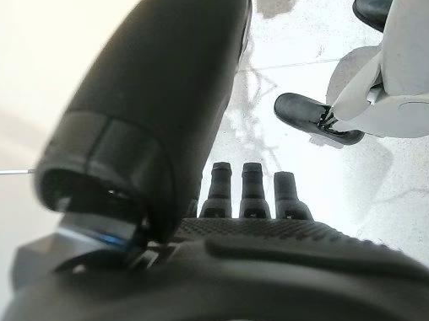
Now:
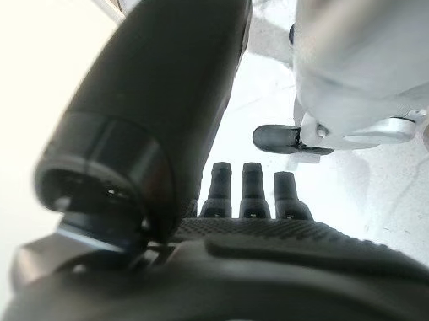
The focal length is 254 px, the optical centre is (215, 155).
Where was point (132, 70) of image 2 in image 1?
on the gripper
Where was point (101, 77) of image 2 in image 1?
on the gripper
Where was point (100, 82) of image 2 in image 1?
on the gripper
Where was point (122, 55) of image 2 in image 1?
on the gripper
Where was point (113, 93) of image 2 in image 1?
on the gripper
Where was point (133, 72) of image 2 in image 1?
on the gripper
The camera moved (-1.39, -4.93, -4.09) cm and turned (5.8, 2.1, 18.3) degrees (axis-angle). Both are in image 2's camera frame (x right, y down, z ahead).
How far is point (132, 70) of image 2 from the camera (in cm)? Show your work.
Match in image 1: it moves with the camera, so can't triangulate
Estimated depth ≈ 5.9 cm
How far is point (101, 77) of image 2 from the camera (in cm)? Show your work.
Match in image 1: it moves with the camera, so can't triangulate
Estimated depth ≈ 5.8 cm
